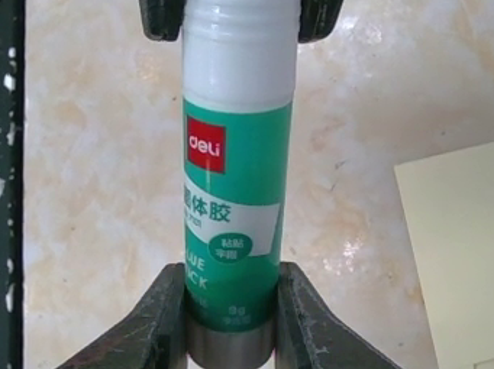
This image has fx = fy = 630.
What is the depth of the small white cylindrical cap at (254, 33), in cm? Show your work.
Real size ≈ 1.8 cm
Edge pixels: (182, 29), (295, 36)
Apparent size = √((295 − 182)² + (36 − 29)²) = 113 px
Depth = focal length × real size ÷ apparent size = 630 × 1.8 ÷ 113 = 10.0 cm
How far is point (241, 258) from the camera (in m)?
0.12
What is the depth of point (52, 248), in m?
0.34
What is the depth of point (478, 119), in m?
0.29
